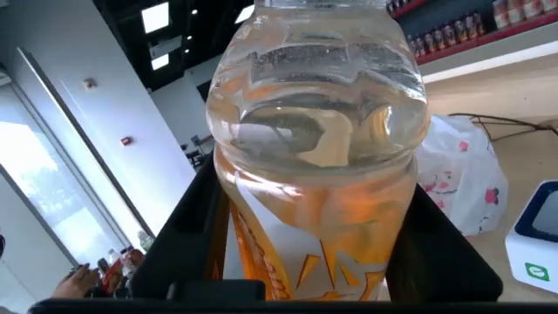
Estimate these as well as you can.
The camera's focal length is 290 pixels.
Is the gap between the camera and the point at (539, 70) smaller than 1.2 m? yes
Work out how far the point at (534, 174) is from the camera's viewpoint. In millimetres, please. 474 mm
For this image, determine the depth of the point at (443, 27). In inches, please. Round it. 81 in
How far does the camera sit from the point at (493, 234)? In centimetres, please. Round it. 40 cm
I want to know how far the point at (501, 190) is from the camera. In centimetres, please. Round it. 42 cm
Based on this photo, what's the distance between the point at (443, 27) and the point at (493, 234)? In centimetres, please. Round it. 216 cm
